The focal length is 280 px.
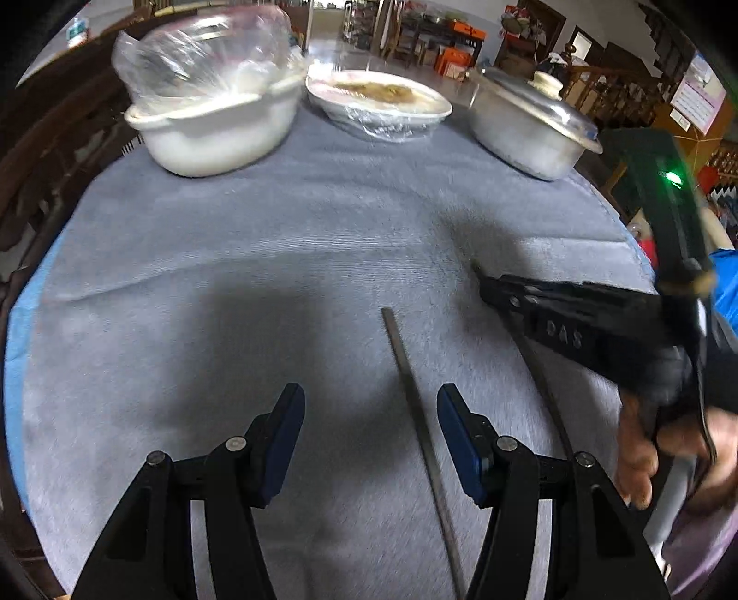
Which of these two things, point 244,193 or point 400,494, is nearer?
point 400,494

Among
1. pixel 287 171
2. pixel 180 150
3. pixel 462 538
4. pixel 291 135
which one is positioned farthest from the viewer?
pixel 291 135

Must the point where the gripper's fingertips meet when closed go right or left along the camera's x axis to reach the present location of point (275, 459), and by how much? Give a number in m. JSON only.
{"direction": "left", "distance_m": 0.027}

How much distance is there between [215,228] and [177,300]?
0.064 m

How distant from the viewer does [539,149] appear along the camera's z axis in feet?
0.850

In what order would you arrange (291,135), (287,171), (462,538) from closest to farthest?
(462,538) < (287,171) < (291,135)

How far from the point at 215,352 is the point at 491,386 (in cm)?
16.7

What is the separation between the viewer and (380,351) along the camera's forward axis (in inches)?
6.39

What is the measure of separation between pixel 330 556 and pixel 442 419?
0.315ft

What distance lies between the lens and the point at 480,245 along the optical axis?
0.712ft

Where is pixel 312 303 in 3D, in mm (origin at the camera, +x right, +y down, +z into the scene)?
(-34, -8, 169)

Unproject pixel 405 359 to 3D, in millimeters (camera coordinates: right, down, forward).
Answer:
(21, 24, 162)

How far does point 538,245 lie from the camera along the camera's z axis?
0.777 feet

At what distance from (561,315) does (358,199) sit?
0.178m

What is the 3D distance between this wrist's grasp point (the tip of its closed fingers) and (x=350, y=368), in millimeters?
27

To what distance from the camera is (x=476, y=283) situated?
0.198m

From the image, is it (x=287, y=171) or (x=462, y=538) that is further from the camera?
(x=287, y=171)

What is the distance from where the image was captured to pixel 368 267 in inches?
7.39

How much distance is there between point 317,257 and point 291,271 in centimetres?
2.0

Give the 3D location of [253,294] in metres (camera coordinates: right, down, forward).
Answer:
(-0.071, -0.014, 0.165)

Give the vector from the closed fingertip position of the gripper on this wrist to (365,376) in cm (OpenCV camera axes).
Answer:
(-0.2, -0.2, 2.4)

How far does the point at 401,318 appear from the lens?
174mm

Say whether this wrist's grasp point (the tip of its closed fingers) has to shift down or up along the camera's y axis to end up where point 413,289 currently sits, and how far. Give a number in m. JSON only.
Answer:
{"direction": "up", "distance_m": 0.053}

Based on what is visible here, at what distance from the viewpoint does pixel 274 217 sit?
196mm

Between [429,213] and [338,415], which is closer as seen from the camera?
[338,415]

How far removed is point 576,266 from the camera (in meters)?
0.237

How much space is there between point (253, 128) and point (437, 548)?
1.059 feet
